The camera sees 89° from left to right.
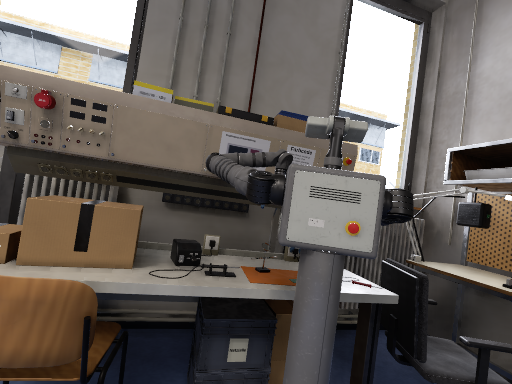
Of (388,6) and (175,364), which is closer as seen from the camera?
(175,364)

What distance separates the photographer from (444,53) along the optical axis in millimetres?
2950

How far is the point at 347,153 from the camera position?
167.9cm

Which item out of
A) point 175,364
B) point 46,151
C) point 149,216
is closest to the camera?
point 46,151

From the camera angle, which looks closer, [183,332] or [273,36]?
[183,332]

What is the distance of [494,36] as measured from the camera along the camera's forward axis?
246.2 centimetres

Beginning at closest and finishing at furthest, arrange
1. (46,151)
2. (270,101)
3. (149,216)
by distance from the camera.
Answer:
(46,151), (149,216), (270,101)

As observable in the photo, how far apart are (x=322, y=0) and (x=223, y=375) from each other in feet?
10.48

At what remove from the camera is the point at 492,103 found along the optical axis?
94.27 inches

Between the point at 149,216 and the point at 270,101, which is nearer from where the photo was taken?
the point at 149,216

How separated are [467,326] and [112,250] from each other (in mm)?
2938

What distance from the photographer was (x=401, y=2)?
119.33 inches

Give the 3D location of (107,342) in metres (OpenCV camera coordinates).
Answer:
(-0.656, 0.665, 1.152)

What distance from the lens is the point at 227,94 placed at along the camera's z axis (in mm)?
2321

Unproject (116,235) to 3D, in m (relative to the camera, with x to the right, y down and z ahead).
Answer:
(-0.616, 0.192, 1.150)

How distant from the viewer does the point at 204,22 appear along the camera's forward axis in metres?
2.27

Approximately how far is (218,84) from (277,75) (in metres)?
0.57

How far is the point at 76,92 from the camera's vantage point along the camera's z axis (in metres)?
1.27

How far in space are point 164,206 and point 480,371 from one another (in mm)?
2163

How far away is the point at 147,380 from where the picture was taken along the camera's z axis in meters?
1.57

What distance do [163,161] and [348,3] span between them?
253.6 cm

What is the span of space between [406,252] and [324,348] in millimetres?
2217

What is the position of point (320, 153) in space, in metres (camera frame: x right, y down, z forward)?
(0.405, -0.242, 1.636)
